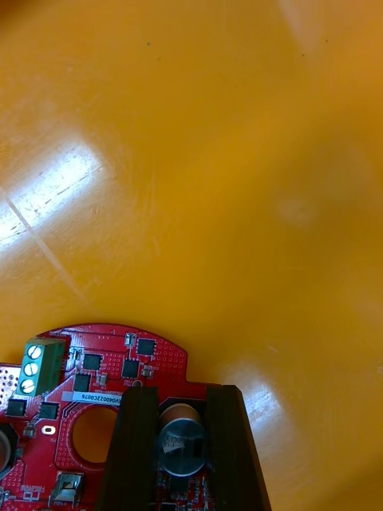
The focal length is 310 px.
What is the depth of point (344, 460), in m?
0.127
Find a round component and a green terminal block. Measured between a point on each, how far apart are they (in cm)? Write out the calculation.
Round component: at (183, 437), depth ≈ 9.0 cm
Green terminal block: at (41, 362), depth ≈ 9.3 cm
Difference in the image plane ≈ 4.7 cm
Depth difference = 9.3 - 9.0 = 0.3 cm
Straight-line distance = √(difference in the image plane² + depth difference²) = √(4.7² + 0.3²) = 4.7 cm
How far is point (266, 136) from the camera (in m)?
0.108
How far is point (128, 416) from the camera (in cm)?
8.8
